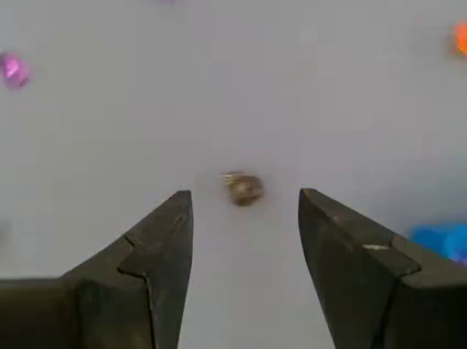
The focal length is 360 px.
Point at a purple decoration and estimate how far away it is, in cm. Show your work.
Position in the image: (8, 64)
Edges: (0, 55), (24, 85)
Apparent span = √((24 - 0)² + (85 - 55)²) = 38 px
True span ≈ 2.6 cm
Depth = focal length · true span / apparent span = 360 · 2.6 / 38 = 24.6 cm
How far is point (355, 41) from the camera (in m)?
0.228
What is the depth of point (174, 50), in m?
0.230
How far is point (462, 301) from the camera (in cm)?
4.5
